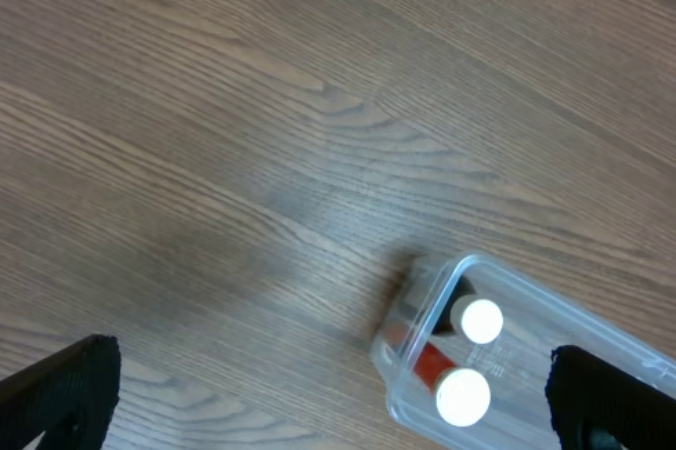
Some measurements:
In the wrist camera view, aligning the jaws with the white cap near 461,388 takes a move of 7.7 cm right and 14.7 cm down.
The approach depth from the fingertips to the white cap near 461,388 is about 12.2 cm.
